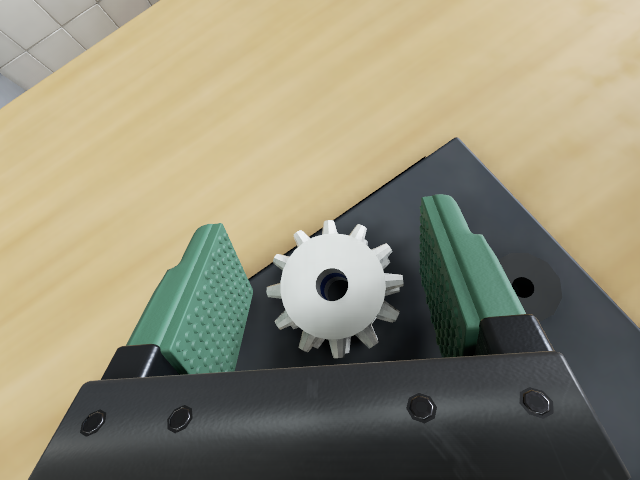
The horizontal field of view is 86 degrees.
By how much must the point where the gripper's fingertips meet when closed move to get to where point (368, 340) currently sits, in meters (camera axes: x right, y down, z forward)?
(0.016, 0.035, 0.002)

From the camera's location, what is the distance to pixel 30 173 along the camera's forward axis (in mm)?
230

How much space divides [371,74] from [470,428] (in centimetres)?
20.2

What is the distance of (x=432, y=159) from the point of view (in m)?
0.181

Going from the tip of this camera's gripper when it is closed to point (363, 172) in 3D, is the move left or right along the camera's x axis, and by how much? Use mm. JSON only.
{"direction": "right", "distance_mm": 22}

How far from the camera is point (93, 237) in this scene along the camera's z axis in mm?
211

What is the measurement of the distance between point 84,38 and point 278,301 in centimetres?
164.8

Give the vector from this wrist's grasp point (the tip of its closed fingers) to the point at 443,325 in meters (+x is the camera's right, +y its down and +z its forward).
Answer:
(0.033, 0.021, -0.033)

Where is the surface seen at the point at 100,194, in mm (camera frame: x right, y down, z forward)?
(-138, -29, 218)

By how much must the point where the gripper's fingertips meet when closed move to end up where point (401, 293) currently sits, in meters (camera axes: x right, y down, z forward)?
(0.037, 0.022, 0.036)

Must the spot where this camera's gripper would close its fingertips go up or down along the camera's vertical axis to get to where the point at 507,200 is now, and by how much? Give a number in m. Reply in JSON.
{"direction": "up", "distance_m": 0.023}

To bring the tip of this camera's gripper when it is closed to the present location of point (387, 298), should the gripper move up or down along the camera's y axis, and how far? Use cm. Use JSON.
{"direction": "down", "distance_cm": 2.5}

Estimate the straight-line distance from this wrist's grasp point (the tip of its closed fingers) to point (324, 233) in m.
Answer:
0.016

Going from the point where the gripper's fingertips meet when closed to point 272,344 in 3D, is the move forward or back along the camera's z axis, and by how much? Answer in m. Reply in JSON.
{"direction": "forward", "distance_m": 0.039}

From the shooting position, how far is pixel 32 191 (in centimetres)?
22.6

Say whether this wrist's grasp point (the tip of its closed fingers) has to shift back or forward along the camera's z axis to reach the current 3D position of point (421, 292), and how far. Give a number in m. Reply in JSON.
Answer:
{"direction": "forward", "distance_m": 0.034}

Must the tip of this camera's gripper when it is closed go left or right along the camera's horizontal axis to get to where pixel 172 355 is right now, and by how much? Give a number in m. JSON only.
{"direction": "left", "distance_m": 0.039}

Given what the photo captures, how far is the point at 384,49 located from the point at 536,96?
0.297 feet

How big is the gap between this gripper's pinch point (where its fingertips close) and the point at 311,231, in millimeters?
60

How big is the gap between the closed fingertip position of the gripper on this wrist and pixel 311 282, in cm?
1.6
